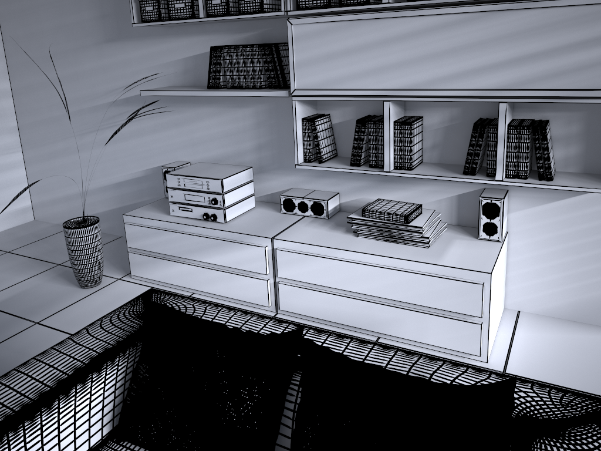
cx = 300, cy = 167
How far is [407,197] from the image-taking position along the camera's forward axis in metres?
2.98

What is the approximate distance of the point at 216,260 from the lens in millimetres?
3016

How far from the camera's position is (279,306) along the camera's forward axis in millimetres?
2872

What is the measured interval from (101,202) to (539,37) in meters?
3.46

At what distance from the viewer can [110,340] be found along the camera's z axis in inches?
67.5

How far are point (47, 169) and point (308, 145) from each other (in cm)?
273

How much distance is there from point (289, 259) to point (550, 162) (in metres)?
1.37

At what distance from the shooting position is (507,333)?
2.61m

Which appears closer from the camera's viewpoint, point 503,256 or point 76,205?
point 503,256

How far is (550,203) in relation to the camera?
262 centimetres

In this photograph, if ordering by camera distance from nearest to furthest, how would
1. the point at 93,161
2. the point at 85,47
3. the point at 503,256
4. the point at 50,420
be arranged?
1. the point at 50,420
2. the point at 503,256
3. the point at 85,47
4. the point at 93,161

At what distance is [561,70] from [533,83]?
0.12m

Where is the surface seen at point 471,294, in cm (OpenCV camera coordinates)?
(77, 57, 233)

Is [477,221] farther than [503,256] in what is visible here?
Yes

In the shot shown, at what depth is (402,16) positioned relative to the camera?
245cm

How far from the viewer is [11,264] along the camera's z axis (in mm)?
3780

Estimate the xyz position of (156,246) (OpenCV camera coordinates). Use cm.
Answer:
(-90, 49, 323)

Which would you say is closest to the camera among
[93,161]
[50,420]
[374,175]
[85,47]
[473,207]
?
[50,420]

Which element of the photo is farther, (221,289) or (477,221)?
(221,289)

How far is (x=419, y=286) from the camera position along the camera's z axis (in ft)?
8.00

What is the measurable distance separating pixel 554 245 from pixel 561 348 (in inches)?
19.8

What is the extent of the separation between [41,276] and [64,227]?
604mm

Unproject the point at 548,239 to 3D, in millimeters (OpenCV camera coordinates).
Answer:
(1278, 371, 2665)
